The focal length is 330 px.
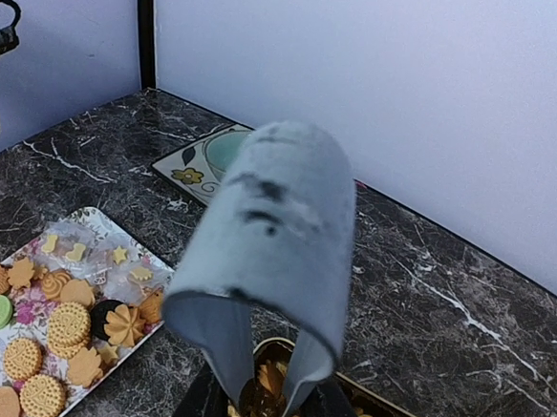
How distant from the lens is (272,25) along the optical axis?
520 millimetres

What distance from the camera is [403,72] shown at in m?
0.439

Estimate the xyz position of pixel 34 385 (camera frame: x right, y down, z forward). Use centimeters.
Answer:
(-22.6, 16.9, 21.5)

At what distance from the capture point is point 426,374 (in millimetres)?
303

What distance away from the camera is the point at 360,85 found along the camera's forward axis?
0.489 m

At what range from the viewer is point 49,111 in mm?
588

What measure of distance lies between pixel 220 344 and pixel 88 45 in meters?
0.782

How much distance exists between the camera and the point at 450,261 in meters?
0.437

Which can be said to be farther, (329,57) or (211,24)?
(211,24)

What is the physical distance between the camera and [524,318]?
0.368 m

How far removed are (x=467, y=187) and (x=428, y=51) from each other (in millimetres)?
218

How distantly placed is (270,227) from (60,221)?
424 mm

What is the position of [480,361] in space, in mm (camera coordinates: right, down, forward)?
(247, 185, 317)

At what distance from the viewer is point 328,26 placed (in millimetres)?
467

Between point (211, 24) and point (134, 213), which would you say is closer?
point (134, 213)

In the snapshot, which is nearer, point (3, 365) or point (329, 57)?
point (3, 365)

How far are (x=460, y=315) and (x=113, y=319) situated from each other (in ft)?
1.333
